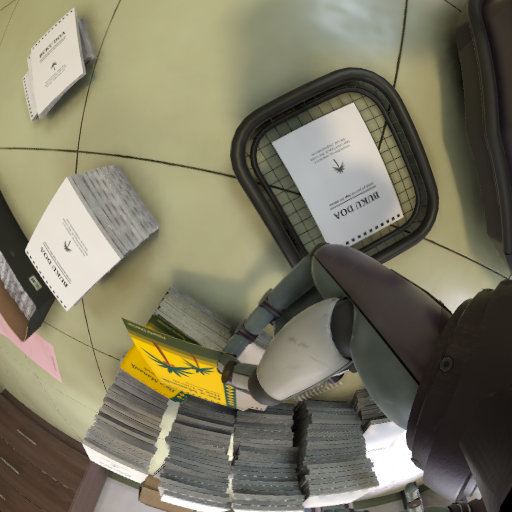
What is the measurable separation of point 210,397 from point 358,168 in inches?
12.55

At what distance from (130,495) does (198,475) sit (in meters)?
1.653

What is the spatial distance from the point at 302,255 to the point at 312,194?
0.263 feet

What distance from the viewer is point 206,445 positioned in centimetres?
31.3

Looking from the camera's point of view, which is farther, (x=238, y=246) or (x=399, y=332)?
(x=238, y=246)

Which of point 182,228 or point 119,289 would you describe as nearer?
point 182,228

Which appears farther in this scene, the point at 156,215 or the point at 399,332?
the point at 156,215

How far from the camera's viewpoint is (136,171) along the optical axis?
10.57 inches

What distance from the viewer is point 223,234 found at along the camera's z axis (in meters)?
0.295

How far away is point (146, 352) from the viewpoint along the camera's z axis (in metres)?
0.209

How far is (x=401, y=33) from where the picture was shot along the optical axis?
6.69 inches

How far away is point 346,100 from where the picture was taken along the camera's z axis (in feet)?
0.726

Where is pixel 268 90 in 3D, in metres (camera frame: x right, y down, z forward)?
(0.014, -0.186, 0.224)

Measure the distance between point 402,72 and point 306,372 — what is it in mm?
337

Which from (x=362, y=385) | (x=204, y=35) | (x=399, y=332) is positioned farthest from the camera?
(x=362, y=385)

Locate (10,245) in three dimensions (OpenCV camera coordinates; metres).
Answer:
(-0.459, -0.020, 0.278)

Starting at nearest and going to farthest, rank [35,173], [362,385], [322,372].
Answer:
[322,372]
[35,173]
[362,385]

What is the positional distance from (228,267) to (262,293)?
0.193 ft

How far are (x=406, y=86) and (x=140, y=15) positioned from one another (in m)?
0.363

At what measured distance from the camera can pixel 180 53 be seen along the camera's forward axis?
0.207 m

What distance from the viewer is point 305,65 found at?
208mm

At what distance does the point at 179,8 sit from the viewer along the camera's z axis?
177mm

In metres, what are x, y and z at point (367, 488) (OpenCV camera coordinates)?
(0.162, 0.337, 0.201)
